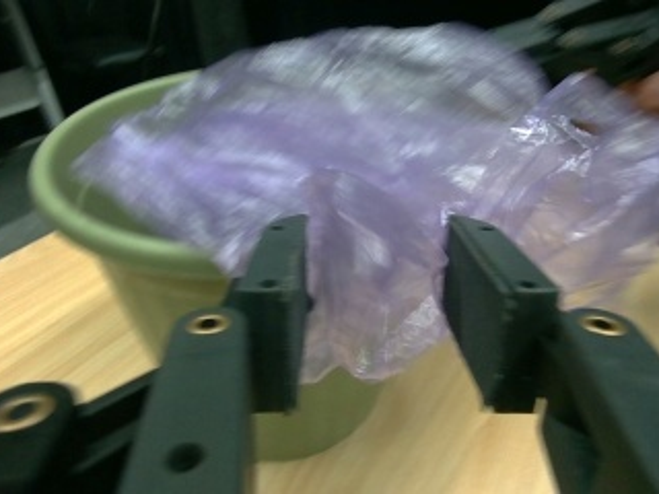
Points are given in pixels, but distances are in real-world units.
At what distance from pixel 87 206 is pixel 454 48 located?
20.4 cm

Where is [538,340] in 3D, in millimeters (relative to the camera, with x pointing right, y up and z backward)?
(36, -16, -76)

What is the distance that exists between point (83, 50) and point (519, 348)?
217.1cm

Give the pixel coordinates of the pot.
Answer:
(81, 210)

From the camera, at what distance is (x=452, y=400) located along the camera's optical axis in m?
0.33

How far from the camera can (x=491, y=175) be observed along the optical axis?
14.7 centimetres

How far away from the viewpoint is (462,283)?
0.313 ft

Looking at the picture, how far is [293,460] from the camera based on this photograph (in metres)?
0.30

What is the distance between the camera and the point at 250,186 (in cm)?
16.2

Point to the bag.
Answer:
(369, 155)

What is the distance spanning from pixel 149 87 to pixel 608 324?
0.29 metres

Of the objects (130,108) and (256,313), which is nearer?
(256,313)

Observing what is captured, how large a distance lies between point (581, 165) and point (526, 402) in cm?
9.8

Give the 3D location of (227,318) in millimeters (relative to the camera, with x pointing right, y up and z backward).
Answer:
(-17, -12, -74)

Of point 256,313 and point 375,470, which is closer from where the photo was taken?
point 256,313

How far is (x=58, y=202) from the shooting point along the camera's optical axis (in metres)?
0.18

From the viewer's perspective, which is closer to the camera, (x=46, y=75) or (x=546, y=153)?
(x=546, y=153)

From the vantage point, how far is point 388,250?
11.7cm

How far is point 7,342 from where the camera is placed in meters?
0.38
